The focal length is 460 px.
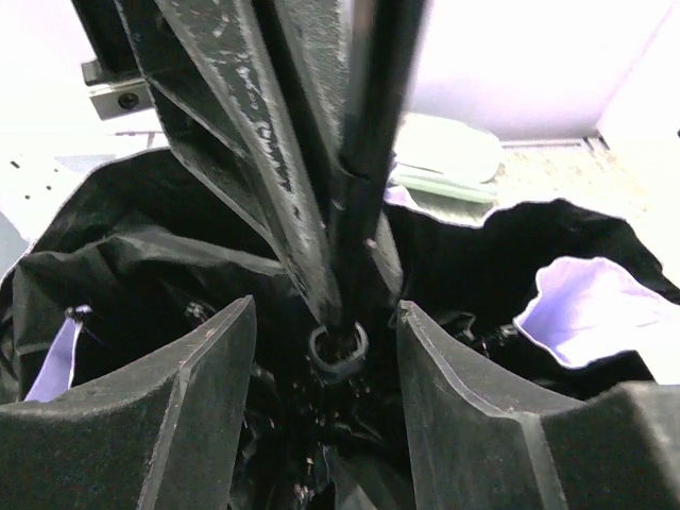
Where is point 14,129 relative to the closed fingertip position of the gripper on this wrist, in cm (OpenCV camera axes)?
(-26.5, -12.2, 23.0)

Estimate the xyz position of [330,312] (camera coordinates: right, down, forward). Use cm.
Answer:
(-0.2, 1.4, 10.8)

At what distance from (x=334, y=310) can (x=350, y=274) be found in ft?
0.037

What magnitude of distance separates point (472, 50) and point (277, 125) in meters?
0.662

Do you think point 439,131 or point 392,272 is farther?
point 439,131

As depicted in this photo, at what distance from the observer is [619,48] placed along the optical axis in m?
0.690

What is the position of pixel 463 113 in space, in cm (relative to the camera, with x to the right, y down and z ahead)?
(20.3, -23.2, 75.2)

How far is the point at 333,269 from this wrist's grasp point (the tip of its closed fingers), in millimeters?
52

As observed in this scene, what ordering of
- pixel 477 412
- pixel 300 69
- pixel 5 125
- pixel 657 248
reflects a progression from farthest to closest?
pixel 657 248
pixel 5 125
pixel 300 69
pixel 477 412

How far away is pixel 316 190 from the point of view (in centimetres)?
9.8

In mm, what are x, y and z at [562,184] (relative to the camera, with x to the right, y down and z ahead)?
(343, -109, 705)

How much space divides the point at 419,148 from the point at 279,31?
2.089 ft

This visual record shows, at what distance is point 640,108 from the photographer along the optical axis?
28.07 inches

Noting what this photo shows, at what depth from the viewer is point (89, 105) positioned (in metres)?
0.664

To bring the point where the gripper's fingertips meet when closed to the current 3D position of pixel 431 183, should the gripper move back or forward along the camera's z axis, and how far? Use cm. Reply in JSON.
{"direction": "forward", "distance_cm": 52.2}

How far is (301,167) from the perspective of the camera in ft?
0.317

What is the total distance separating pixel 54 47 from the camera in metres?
0.589

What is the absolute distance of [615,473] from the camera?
3.4 cm

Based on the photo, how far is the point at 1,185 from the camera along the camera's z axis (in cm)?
36.9

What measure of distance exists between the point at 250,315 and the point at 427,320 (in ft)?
0.168

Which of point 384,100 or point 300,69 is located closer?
point 384,100

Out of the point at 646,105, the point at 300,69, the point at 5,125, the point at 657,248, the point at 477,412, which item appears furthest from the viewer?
the point at 646,105

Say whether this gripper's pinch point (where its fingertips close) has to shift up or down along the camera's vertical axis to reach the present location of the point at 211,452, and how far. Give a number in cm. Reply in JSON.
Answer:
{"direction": "down", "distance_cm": 2.4}

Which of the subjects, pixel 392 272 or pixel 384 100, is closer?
pixel 384 100

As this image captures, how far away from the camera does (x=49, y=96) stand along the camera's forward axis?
0.643 metres

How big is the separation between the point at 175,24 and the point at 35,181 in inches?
14.63

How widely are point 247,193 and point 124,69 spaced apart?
5.5cm
